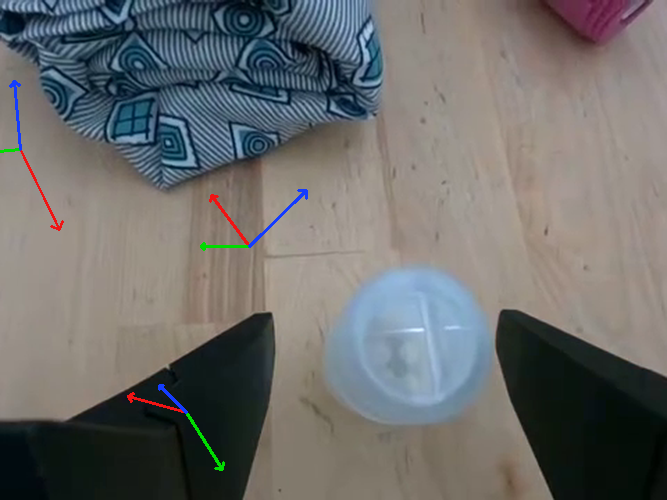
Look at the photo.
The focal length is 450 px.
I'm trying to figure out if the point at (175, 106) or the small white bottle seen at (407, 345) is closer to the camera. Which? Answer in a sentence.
Weighing the point at (175, 106) against the small white bottle seen at (407, 345) for camera distance, the nearer is the small white bottle seen at (407, 345).
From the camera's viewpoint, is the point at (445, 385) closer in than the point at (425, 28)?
yes
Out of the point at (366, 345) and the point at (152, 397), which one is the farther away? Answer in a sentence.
Of the point at (366, 345) and the point at (152, 397), the camera is farther from the point at (366, 345).
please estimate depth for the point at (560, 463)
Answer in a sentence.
From where the picture was taken, the point at (560, 463) is about 7.9 cm away.
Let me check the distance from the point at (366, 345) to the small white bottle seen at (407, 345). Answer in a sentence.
A straight line from the point at (366, 345) to the small white bottle seen at (407, 345) would be 0.8 cm long.
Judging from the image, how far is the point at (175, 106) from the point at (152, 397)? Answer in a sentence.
The estimated distance from the point at (152, 397) to the point at (175, 106) is 11.3 cm.
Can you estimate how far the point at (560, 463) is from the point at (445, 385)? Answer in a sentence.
The distance separating the point at (445, 385) and the point at (560, 463) is roughly 2.4 cm.
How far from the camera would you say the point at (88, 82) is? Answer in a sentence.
The photo places the point at (88, 82) at a depth of 14.4 cm.
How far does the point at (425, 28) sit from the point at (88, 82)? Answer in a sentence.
The direct distance between the point at (88, 82) and the point at (425, 28) works out to 13.2 cm.
